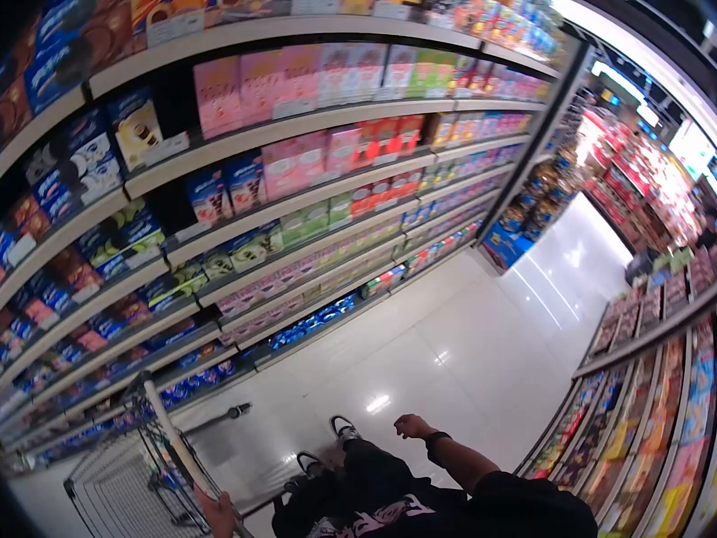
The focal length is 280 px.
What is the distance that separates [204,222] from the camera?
0.565 meters

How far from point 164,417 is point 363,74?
2.844 feet

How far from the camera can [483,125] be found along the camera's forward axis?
2.988 feet

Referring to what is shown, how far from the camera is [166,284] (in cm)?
63.1

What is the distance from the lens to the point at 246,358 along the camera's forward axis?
1209 mm

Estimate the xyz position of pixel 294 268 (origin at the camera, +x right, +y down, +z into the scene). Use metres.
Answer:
(-0.225, -0.003, 0.956)

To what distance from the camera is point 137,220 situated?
44.6cm

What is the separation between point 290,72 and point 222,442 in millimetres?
1528

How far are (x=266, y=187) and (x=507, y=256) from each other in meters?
1.687

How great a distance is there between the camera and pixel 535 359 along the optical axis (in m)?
1.515

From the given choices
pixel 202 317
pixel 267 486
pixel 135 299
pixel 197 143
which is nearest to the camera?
pixel 197 143

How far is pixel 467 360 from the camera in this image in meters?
1.420

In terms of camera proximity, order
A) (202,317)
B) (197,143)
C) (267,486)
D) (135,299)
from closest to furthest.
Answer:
(197,143), (135,299), (202,317), (267,486)

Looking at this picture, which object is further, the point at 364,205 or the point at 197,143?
the point at 364,205

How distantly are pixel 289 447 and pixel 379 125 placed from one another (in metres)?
1.418

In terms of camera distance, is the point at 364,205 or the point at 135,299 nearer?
the point at 135,299

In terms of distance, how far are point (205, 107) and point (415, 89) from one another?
1.703 feet

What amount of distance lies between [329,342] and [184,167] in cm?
118.4

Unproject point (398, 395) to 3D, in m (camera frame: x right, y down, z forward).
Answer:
(0.214, 0.692, 1.386)

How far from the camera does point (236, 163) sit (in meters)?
0.509

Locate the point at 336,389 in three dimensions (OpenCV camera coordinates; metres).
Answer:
(-0.119, 0.631, 1.352)

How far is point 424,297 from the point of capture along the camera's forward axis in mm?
1574

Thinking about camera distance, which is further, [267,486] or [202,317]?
[267,486]
